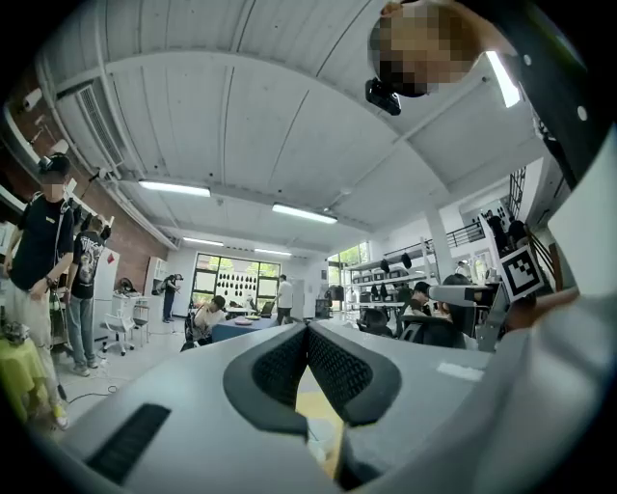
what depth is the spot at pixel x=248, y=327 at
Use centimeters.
153.9 centimeters

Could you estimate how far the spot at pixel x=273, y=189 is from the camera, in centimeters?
246.0 centimeters

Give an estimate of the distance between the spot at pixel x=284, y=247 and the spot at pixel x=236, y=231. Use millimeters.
1752 millimeters

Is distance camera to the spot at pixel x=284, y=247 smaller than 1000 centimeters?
yes

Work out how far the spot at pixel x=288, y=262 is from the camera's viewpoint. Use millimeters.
6195 millimeters

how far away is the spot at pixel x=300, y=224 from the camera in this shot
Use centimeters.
368.8 centimeters

